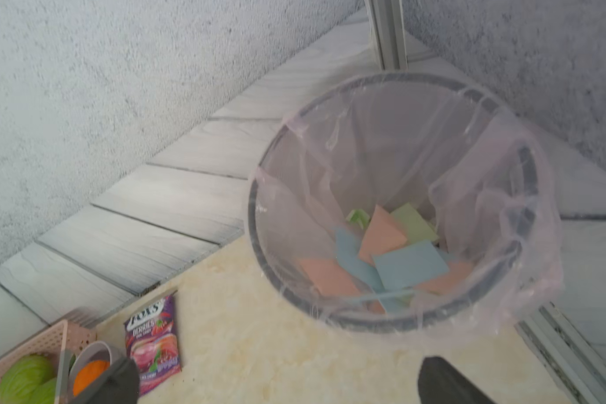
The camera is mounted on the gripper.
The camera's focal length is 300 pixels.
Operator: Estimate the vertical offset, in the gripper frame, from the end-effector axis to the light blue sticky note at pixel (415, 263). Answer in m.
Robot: down by 0.136 metres
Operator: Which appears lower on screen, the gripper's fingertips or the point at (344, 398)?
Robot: the point at (344, 398)
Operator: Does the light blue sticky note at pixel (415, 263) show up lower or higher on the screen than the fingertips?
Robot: higher
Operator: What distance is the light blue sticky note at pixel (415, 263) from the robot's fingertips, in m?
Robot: 0.294 metres
